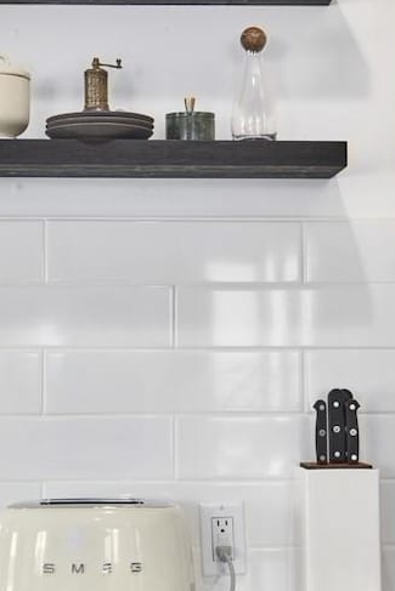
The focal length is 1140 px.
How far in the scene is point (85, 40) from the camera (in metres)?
1.91

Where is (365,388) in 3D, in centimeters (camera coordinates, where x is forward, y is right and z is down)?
(188, 27, 15)

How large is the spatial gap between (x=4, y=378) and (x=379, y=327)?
62 centimetres

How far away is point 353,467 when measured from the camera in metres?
1.73

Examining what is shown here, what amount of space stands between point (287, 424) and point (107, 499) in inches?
12.6

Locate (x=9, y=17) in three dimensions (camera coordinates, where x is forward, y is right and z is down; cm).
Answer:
(190, -31, -47)

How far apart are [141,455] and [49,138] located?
528 mm

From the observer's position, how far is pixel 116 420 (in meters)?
1.84

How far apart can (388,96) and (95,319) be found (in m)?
0.62

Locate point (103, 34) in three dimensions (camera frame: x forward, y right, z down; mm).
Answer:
(1911, -157, -438)

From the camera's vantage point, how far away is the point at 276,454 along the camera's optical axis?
1.86 meters

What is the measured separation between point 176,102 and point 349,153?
0.30m

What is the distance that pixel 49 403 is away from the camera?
1.83m

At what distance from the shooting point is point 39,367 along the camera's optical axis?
1.84 meters

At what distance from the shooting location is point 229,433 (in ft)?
6.08

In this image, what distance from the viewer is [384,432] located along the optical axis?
1.88 meters

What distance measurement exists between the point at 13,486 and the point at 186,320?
0.39 meters

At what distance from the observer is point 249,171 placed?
1801 mm
